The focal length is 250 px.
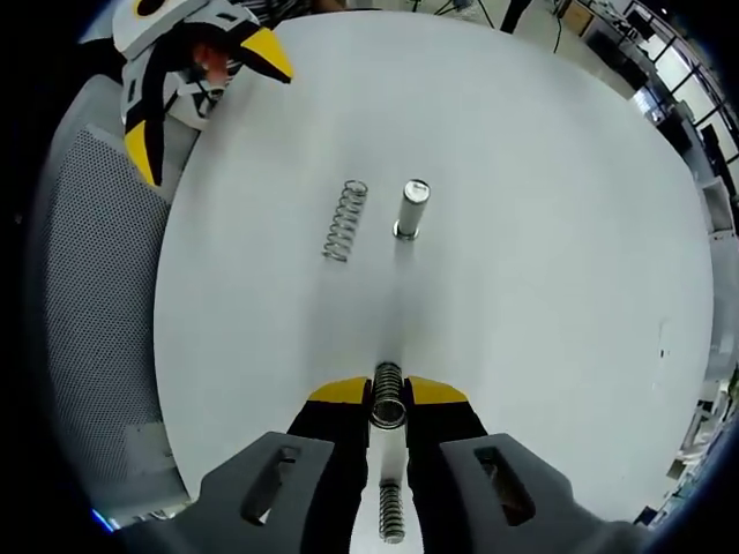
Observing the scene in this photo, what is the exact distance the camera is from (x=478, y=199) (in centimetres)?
15.7

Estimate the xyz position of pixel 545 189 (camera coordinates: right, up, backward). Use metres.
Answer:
(0.137, 0.069, -0.159)

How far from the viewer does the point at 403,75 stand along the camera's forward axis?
0.177 meters

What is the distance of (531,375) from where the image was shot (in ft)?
0.452

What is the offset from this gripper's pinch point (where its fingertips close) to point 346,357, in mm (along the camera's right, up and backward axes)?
(-23, 11, -16)

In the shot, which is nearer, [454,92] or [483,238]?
[483,238]

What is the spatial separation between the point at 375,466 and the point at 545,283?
0.579 ft

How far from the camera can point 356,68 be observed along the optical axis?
7.06 inches

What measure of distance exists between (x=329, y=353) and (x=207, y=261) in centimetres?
11.6

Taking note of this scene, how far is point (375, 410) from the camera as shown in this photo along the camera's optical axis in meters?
0.092

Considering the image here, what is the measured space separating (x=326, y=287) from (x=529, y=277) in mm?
138

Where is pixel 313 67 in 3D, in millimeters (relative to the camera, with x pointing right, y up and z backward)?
(-69, 216, -182)

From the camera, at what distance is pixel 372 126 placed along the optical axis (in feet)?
0.546

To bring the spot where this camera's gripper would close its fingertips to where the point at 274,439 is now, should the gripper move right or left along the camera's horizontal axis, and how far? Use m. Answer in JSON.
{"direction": "left", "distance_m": 0.035}

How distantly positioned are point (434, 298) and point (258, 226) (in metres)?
0.129

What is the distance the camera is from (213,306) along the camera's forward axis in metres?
0.147

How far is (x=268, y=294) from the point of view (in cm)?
14.8

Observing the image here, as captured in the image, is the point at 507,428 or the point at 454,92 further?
the point at 454,92

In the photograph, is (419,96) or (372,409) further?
(419,96)

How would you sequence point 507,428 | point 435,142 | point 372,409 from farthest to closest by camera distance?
1. point 435,142
2. point 507,428
3. point 372,409

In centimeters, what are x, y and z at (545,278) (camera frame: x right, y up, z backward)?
(12.1, -0.4, -14.8)

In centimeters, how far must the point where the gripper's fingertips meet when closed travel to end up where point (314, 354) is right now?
4.8

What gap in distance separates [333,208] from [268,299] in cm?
7.4

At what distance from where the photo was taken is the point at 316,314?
0.478 ft

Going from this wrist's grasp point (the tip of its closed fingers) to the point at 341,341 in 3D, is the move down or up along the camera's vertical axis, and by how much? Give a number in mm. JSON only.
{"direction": "up", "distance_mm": 21}

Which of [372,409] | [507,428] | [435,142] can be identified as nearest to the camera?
[372,409]

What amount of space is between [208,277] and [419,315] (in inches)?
6.03
